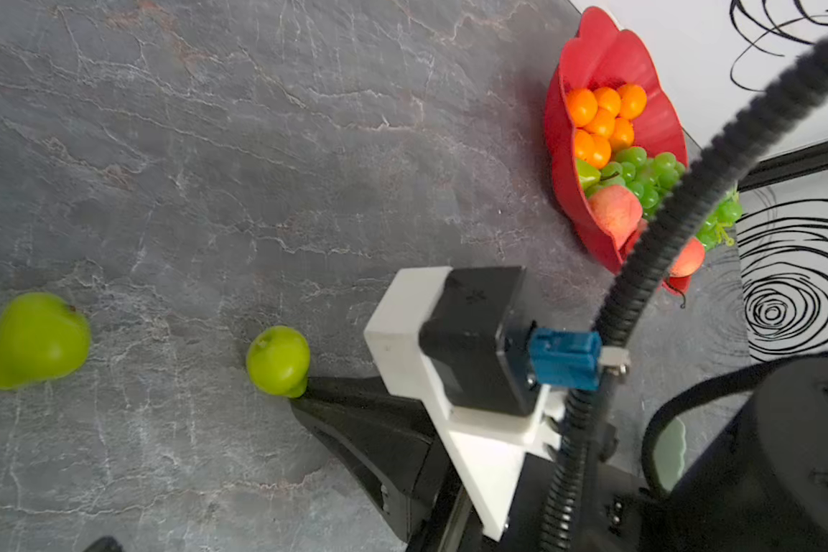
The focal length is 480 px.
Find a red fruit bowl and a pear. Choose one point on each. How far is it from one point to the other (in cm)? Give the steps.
Red fruit bowl: at (603, 59), depth ~ 47.4 cm
Pear: at (38, 349), depth ~ 16.4 cm
Difference in the image plane ~ 42.0 cm
Depth difference = 47.4 - 16.4 = 31.0 cm
Total distance = sqrt(difference in the image plane**2 + depth difference**2) = sqrt(42.0**2 + 31.0**2) = 52.2 cm
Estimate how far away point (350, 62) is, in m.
0.31
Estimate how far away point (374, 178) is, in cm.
30.8
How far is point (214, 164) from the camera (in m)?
0.24
